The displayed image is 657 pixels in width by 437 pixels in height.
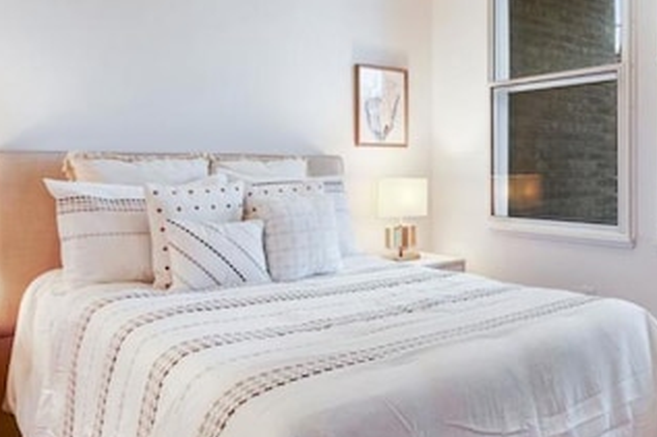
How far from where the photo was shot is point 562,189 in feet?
11.7

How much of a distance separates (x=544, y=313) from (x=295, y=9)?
2.50 meters

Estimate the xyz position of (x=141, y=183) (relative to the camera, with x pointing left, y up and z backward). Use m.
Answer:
(0.82, 0.17, -2.94)

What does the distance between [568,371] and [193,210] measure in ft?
5.39

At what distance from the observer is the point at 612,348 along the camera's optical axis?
1802mm

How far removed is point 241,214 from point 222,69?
104 centimetres

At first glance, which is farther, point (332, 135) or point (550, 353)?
point (332, 135)

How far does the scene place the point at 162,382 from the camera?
1.63 metres

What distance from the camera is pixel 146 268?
8.78 feet

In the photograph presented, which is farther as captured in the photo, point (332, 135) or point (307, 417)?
point (332, 135)

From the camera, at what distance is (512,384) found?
157 centimetres

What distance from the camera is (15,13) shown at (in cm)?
293

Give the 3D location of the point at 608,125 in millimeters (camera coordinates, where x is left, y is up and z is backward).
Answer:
(-1541, 513, -3204)

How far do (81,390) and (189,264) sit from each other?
57cm

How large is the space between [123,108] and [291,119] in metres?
0.93

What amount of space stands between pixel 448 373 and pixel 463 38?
3.06m

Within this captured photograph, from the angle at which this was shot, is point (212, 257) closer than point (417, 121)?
Yes

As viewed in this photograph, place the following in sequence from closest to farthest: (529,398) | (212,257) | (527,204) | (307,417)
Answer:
(307,417)
(529,398)
(212,257)
(527,204)

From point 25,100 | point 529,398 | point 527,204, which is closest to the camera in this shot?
point 529,398

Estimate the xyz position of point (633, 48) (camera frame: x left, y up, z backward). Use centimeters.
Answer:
(-158, 88, -298)

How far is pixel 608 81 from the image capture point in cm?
318

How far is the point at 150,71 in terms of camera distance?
3.26m

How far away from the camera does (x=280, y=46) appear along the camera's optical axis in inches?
143
